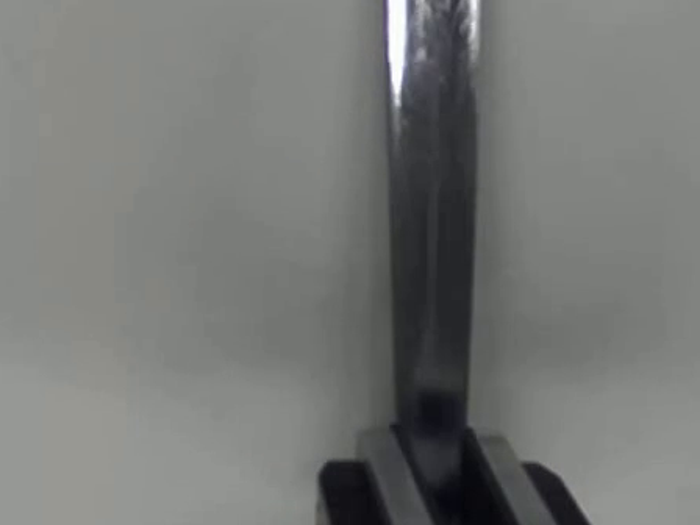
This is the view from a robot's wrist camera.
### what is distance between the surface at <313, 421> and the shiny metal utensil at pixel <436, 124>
approx 0.051m

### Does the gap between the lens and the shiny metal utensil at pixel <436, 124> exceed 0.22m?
Nope.

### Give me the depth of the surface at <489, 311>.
Roughly 0.178m.

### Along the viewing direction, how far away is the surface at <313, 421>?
Approximately 0.175m.

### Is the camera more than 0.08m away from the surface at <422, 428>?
Yep.

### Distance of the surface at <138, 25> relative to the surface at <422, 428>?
It comes to 0.080m.

